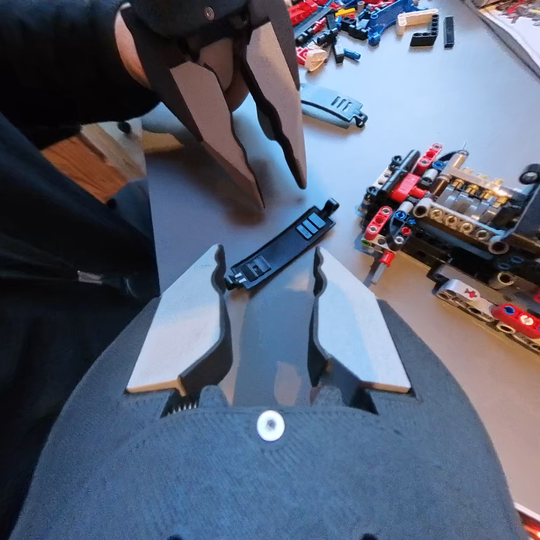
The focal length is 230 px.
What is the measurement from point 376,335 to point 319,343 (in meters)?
0.020

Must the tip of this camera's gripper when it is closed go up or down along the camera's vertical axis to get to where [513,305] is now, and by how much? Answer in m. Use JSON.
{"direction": "down", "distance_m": 0.034}

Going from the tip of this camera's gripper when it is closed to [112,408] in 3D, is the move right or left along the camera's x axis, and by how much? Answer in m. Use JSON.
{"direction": "left", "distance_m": 0.039}

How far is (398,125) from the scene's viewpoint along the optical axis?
0.204 metres

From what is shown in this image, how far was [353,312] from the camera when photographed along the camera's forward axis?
3.38 inches

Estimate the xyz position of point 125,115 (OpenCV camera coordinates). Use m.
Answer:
(-0.153, -0.165, 0.241)

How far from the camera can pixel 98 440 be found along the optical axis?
0.166 feet

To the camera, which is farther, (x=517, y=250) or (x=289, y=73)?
(x=289, y=73)

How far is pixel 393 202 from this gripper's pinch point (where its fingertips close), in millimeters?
92

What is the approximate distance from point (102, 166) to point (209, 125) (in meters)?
0.925

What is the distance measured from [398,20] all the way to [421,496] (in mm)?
391

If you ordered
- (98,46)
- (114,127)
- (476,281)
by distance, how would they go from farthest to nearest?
1. (114,127)
2. (98,46)
3. (476,281)

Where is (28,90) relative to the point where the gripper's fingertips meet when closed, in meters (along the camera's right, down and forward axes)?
(-0.224, -0.153, 0.058)

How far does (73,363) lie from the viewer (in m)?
0.129

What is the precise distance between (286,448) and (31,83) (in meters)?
0.343

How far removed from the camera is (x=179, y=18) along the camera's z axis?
0.420ft

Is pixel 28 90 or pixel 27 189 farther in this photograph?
pixel 28 90

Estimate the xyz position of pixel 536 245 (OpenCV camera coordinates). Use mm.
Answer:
(118, -11, 101)

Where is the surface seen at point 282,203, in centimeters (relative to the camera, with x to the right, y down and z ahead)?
(1.1, -5.7, 19.3)

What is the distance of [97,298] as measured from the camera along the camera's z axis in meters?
0.159

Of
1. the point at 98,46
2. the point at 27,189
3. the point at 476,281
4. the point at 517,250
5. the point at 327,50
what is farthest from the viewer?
the point at 327,50

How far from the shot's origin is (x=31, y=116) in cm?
23.4

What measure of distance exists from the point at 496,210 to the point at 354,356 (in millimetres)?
129

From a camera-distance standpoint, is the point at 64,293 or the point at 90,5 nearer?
the point at 64,293

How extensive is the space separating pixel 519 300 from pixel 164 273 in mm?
236

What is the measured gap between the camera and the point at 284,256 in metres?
0.170

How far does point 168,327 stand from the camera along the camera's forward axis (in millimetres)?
78
